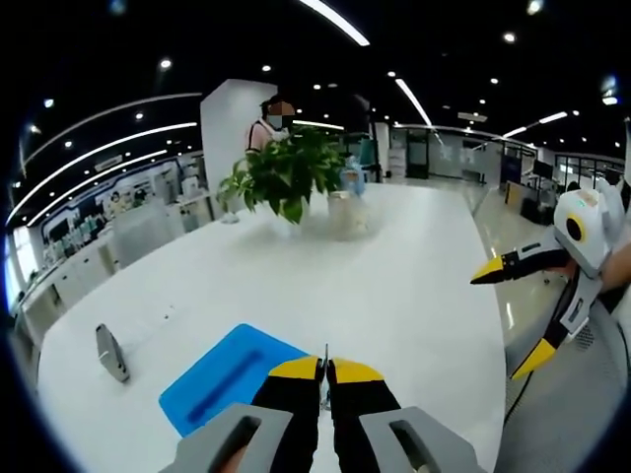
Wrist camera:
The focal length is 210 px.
> Next: depth of the surface at x=230, y=117 minus depth of the surface at x=463, y=402. I need it in centimetres. Answer in JSON.
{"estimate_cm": 229.0}
> Estimate the real-world distance between the surface at x=463, y=402 and the surface at x=397, y=164. I need it in centimetres. Answer in JSON.
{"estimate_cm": 606.3}
> Is the surface at x=367, y=379 further away from the camera than the surface at x=182, y=408? Answer in JSON.
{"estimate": false}
> How far into the scene is the surface at x=181, y=140, counting from the camera? I need it in centimetres. Answer in JSON.
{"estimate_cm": 339.2}
